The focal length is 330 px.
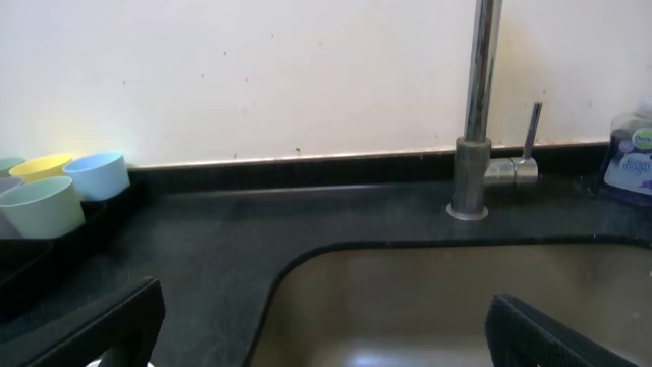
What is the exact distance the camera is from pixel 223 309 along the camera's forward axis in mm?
313

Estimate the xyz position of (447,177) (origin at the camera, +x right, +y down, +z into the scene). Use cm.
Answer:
(17.6, -1.3, 47.6)

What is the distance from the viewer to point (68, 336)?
0.065 meters

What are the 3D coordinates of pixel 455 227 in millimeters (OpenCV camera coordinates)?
(149, 47, 378)

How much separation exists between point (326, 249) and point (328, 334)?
8.8 cm

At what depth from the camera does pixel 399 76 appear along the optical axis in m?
0.439

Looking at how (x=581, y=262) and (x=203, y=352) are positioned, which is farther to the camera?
(x=581, y=262)

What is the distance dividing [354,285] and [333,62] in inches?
11.19

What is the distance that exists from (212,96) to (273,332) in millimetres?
334

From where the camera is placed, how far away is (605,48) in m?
0.412

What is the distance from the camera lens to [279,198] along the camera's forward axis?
0.491 m

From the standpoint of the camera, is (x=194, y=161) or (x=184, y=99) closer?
(x=184, y=99)

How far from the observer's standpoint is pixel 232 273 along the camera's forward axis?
35.6 centimetres

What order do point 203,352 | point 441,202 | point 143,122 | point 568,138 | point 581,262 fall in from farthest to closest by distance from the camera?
point 143,122 > point 568,138 > point 441,202 > point 581,262 > point 203,352

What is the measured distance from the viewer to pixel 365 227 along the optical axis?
401 millimetres

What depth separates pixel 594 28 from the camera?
40.4cm

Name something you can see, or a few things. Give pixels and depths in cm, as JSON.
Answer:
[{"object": "soap bottle", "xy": [630, 153], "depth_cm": 38.3}]

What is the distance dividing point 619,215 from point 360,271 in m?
0.305
